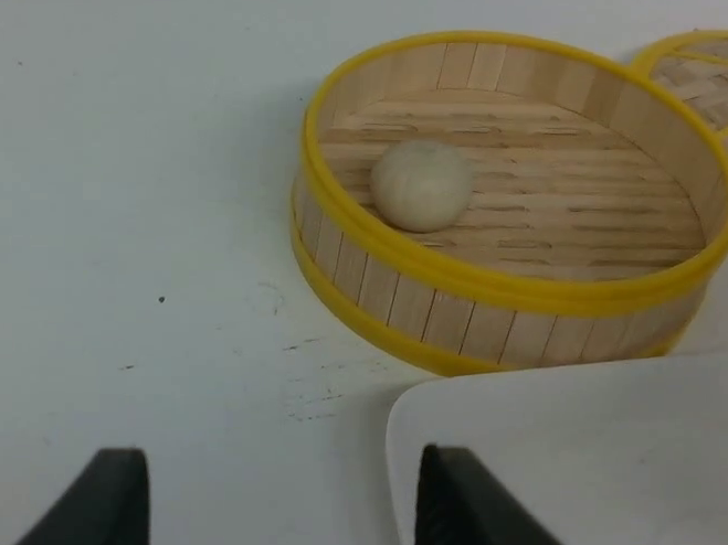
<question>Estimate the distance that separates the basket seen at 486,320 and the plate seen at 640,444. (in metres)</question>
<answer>0.089 metres</answer>
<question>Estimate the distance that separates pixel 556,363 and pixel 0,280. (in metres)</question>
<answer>0.278 metres</answer>
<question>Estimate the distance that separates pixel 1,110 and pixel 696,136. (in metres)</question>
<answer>0.404 metres</answer>
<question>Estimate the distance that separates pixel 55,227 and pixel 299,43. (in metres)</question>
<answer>0.250 metres</answer>
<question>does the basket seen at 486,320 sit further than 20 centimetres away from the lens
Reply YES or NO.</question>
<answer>YES</answer>
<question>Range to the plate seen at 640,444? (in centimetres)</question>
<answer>47.5 centimetres</answer>
